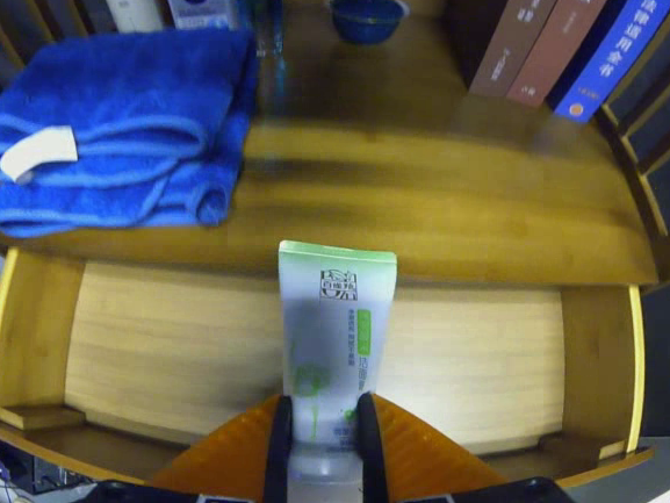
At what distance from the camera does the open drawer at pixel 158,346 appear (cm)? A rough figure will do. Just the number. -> 30
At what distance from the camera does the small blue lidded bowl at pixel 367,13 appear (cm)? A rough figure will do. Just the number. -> 26
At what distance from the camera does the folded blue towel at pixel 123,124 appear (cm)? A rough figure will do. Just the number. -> 18
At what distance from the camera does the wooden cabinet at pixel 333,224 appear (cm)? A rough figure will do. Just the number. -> 23
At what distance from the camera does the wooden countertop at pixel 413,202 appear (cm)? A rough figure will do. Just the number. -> 24
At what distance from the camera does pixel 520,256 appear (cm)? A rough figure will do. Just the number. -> 23
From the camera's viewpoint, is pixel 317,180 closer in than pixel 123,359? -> Yes
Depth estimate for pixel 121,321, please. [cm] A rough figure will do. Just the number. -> 30
